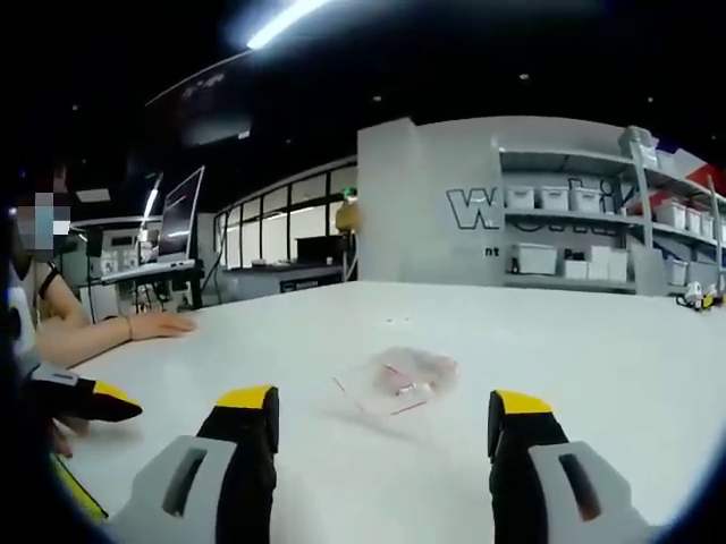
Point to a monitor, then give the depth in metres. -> (182,210), 0.47 meters
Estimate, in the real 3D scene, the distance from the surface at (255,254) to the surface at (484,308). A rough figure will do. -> 5.48 meters
